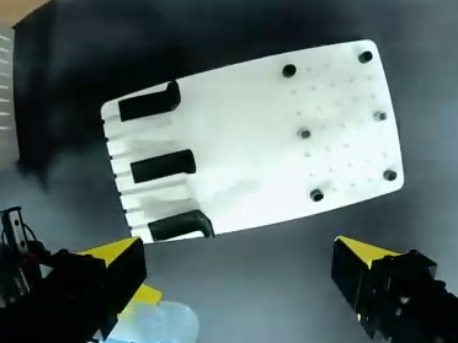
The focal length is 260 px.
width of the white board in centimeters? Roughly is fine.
16 cm.
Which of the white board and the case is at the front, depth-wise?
The case.
